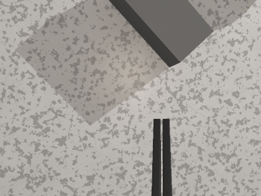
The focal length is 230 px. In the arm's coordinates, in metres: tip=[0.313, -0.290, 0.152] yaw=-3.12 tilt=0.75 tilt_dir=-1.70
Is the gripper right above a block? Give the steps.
Block: pixel (158, 14)
Where the gripper would land if it went straight down: (144, 106)
Error right in the picture ≈ 0.008 m
Error up in the picture ≈ 0.084 m
Picture right, in the arm's axes = (cos(yaw), sin(yaw)) = (cos(-3.12), sin(-3.12)) = (-1.000, -0.022)
Picture up, in the arm's axes = (-sin(yaw), cos(yaw)) = (0.022, -1.000)
Move = error right × picture right + error up × picture up = 0.008 × (-1.000, -0.022) + 0.084 × (0.022, -1.000) = (-0.006, -0.084) m
Target = tip + move = (0.313, -0.290) + (-0.006, -0.084) = (0.307, -0.374) m
Length of the move = √((-0.006)² + (-0.084)²) = 0.084 m
Lined up (within 0.02 m)? 0.084 ≥ 0.02, so no
